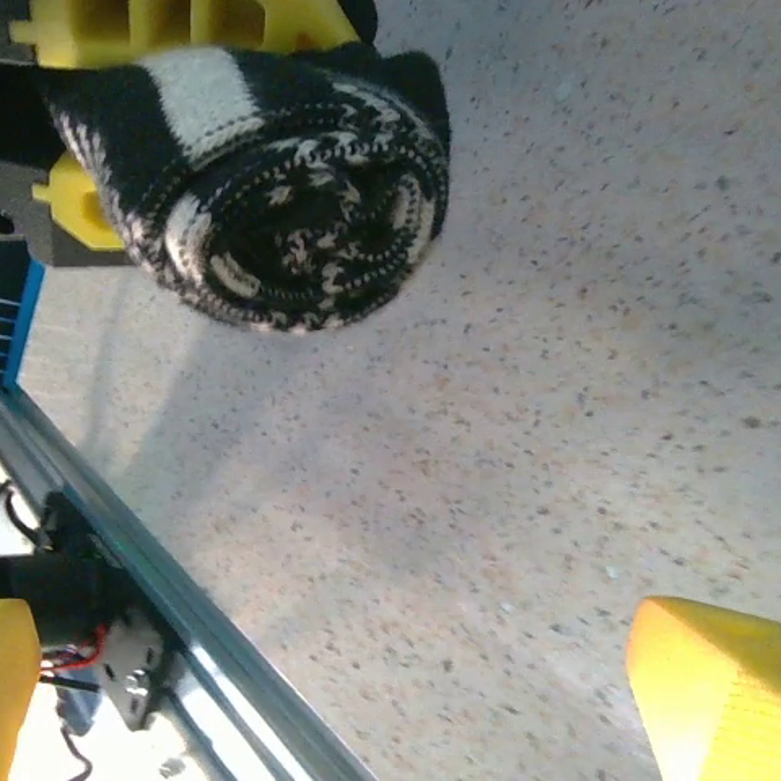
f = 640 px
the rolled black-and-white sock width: 5.5 centimeters
